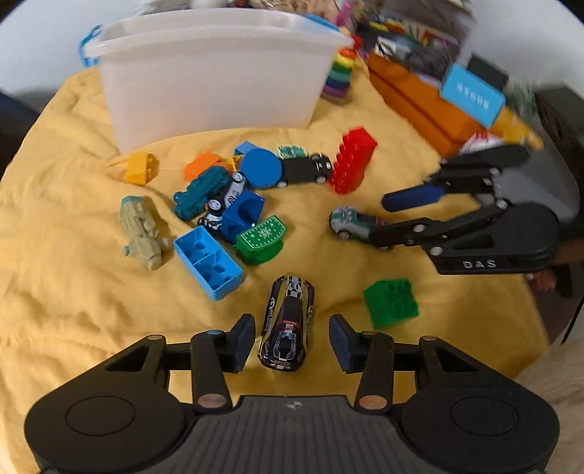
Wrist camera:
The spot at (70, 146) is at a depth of 222 mm.
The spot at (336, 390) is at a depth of 158 mm.
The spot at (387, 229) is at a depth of 191 mm.
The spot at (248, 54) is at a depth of 196 mm.
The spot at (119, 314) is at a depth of 151 mm.
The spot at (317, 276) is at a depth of 200 mm.
